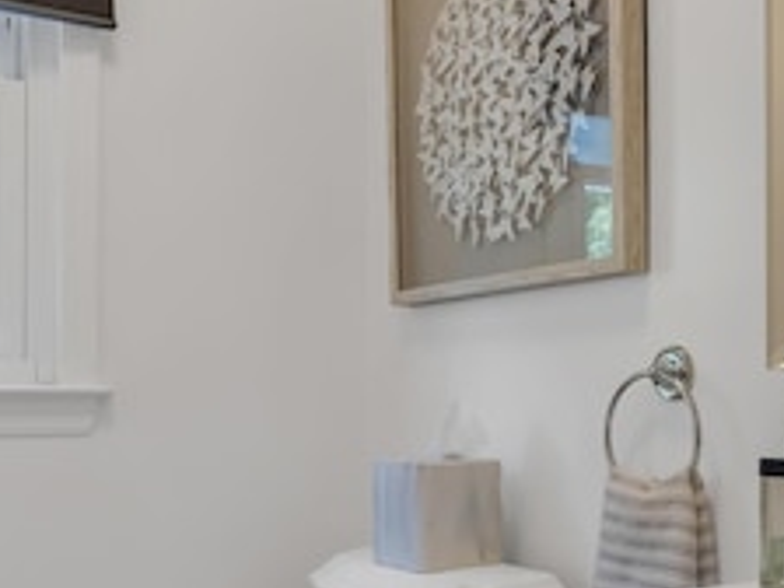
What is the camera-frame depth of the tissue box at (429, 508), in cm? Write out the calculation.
Opposite edges: (372, 515), (502, 515)
True size parallel to the image plane ≈ 18.2 cm
Size in pixels = 502 - 372 = 130 px
Focal length ≈ 1020 px
Depth = focal length * true size / size in pixels = 1020 * 18.2 / 130 = 142.8 cm
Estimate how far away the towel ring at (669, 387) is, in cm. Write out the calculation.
Opposite edges: (688, 350), (688, 468)
True size parallel to the image plane ≈ 14.6 cm
Size in pixels = 468 - 350 = 118 px
Depth = focal length * true size / size in pixels = 1020 * 14.6 / 118 = 126.2 cm
